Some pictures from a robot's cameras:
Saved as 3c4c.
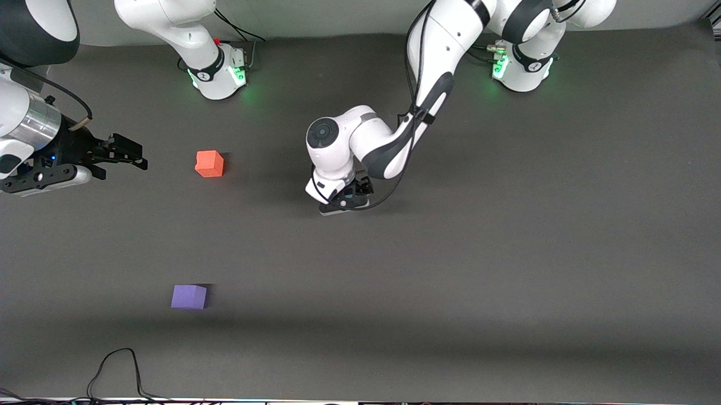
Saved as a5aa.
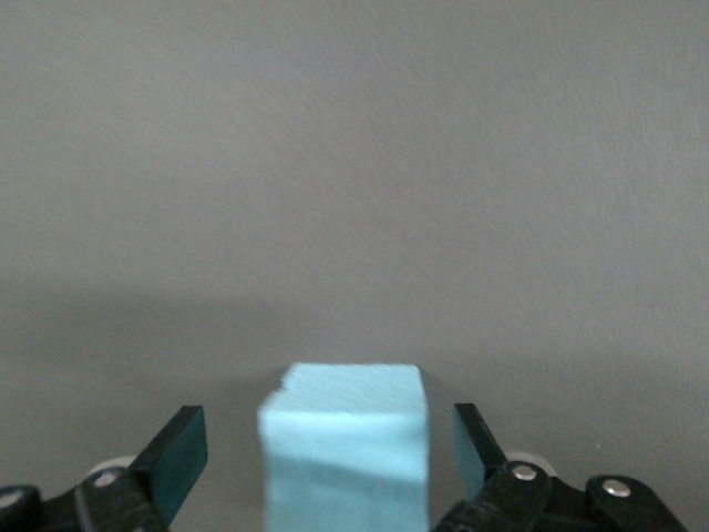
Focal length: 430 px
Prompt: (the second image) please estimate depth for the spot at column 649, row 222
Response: 0.191 m

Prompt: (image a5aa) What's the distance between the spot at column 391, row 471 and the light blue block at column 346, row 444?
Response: 0.019 m

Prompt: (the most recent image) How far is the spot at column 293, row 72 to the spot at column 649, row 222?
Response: 0.176 m

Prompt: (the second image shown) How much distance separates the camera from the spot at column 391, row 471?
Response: 0.157 m

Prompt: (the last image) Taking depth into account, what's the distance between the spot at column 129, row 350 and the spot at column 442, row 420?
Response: 0.158 m

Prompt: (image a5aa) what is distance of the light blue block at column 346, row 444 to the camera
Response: 0.157 m

